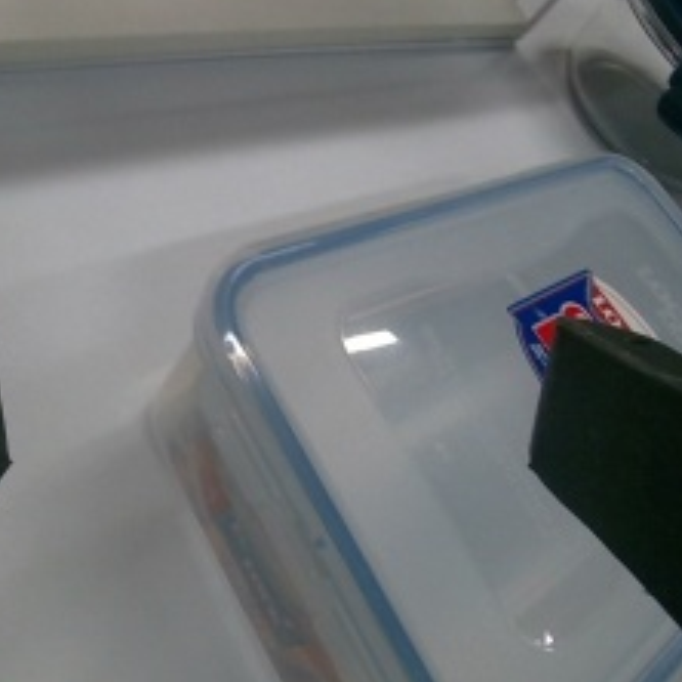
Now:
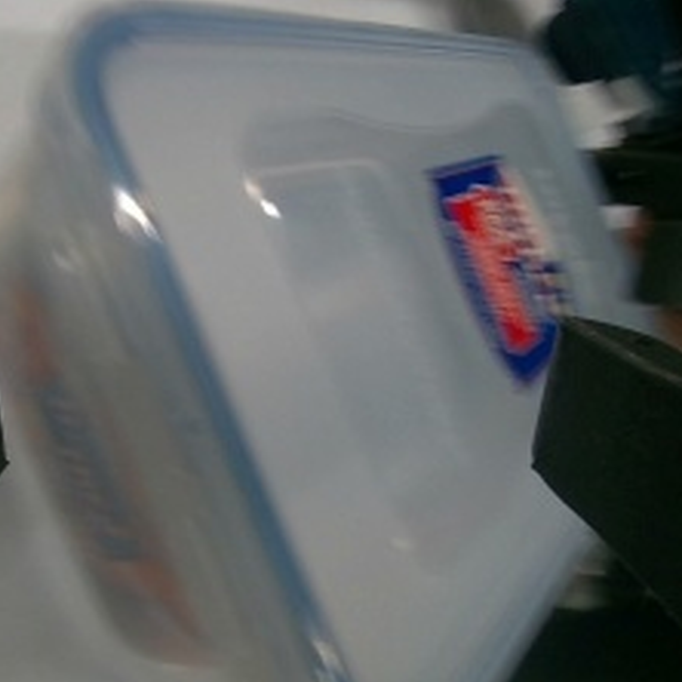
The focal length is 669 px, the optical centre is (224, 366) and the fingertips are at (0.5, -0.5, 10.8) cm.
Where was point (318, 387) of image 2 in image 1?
[424, 504]
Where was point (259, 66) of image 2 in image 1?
[355, 267]
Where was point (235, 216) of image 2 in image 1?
[337, 375]
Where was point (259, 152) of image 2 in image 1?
[351, 326]
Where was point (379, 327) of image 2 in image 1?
[477, 447]
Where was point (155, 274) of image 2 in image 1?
[275, 424]
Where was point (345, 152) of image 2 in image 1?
[427, 308]
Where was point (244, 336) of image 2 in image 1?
[353, 467]
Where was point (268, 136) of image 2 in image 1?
[358, 313]
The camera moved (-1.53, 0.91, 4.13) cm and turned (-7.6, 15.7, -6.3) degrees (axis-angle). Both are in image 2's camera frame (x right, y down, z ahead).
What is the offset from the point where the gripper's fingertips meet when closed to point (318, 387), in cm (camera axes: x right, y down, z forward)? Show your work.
Same point in image 1: (424, 504)
Lens distortion: small
Corrected for the turn = (424, 504) rotated by (7.6, -15.7, 6.3) degrees = (223, 420)
Parallax in x = 223 - 318 = -95 px
Pixels from centre = 223 - 224 = -1 px
Depth = (focal length * move right - pixels from centre * move ahead) / parallax = (669 * (-1.53) - (-1) * 4.13) / (-95) = (-1023.57 - (-4.13)) / (-95) = -1019.44 / (-95) = 10.7 cm
Right of the camera = (x - centre x) * depth / focal length = (318 - 224) * 10.7 / 669 = 1.5 cm
Down from the camera = (y - centre y) * depth / focal length = (387 - 366) * 10.7 / 669 = 0.3 cm
Offset = (right, down, depth) - fingertips = (1.5, 0.3, 10.7) - (0.5, -0.5, 10.8) = (1.0, 0.8, -0.1) cm
Between the fingers? yes
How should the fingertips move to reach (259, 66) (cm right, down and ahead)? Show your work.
Same point in image 1: (355, 267)
Lens distortion: small
Corrected for the turn = (355, 267) rotated by (7.6, -15.7, 6.3) degrees = (186, 181)
Parallax in y = 181 - 66 = 115 px
Pixels from centre = 181 - 366 = -185 px
Depth = (focal length * move down - pixels from centre * move ahead) / parallax = (669 * 0.91 - (-185) * 4.13) / 115 = (608.79 - (-764.05)) / 115 = 1372.84 / 115 = 11.9 cm
Right of the camera = (x - centre x) * depth / focal length = (259 - 224) * 11.9 / 669 = 0.6 cm
Down from the camera = (y - centre y) * depth / focal length = (66 - 366) * 11.9 / 669 = -5.3 cm
Offset = (right, down, depth) - fingertips = (0.6, -5.3, 11.9) - (0.5, -0.5, 10.8) = (0.1, -4.8, 1.1) cm
Between the fingers? no
